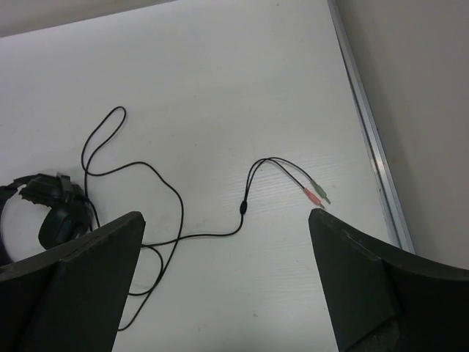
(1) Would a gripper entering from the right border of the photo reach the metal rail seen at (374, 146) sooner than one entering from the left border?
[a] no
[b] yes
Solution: [b]
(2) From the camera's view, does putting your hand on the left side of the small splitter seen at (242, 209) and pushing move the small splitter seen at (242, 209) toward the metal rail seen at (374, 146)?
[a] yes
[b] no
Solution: [a]
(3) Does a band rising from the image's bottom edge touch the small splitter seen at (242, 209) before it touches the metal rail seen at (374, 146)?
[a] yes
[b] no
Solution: [a]
